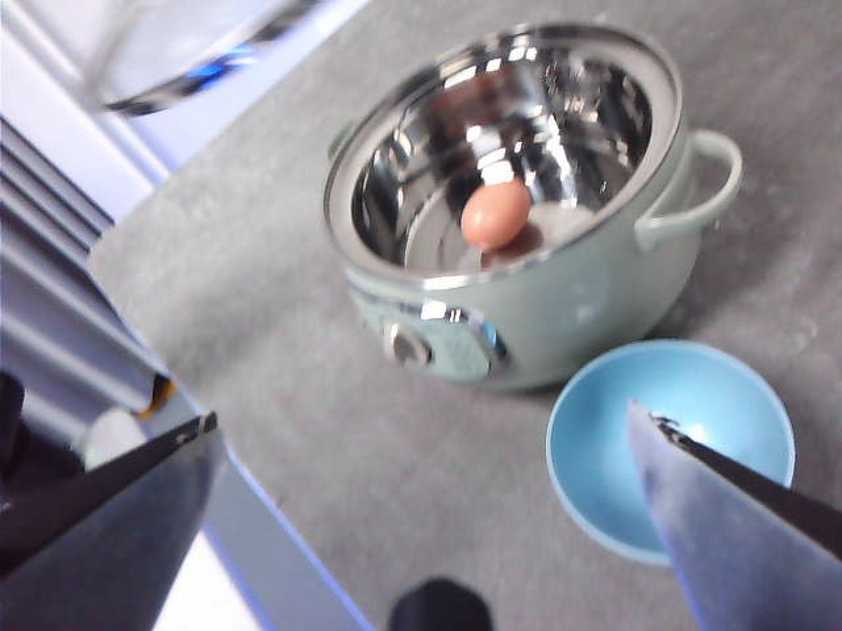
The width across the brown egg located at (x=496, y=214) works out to 0.058 metres.
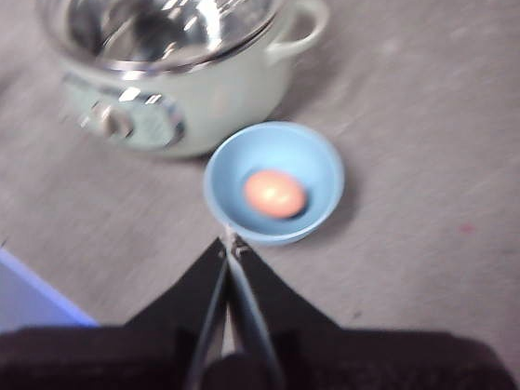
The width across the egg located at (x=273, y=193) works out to 0.061 metres.
